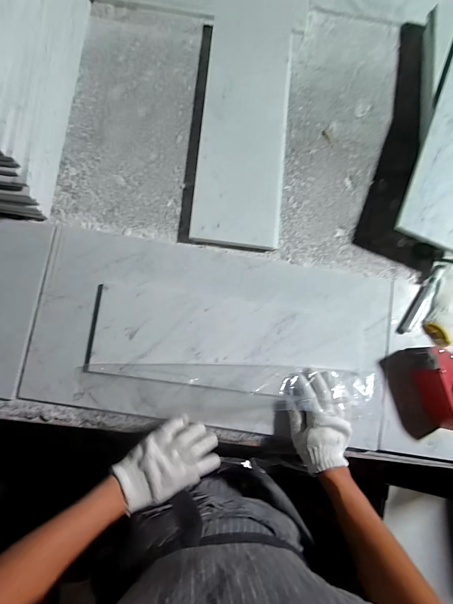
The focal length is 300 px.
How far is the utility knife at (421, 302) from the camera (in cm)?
55.2
